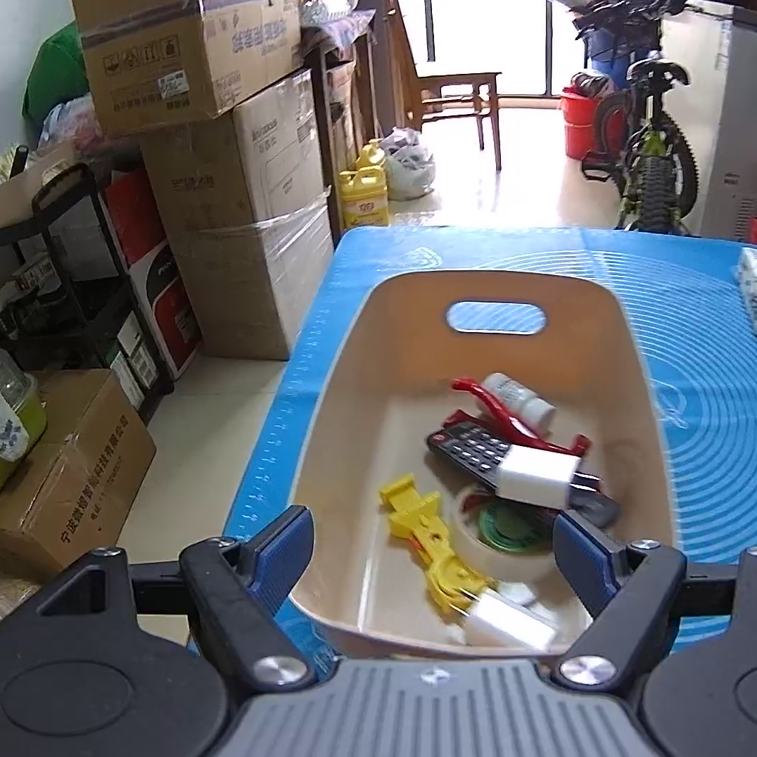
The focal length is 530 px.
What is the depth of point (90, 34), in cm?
60.2
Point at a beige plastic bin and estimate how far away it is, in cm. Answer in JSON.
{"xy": [386, 394], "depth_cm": 45.0}
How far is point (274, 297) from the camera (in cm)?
109.1
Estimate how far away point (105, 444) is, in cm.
84.0
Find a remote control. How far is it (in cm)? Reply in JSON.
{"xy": [464, 442], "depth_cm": 40.0}
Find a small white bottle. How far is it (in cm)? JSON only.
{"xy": [515, 397], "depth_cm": 41.7}
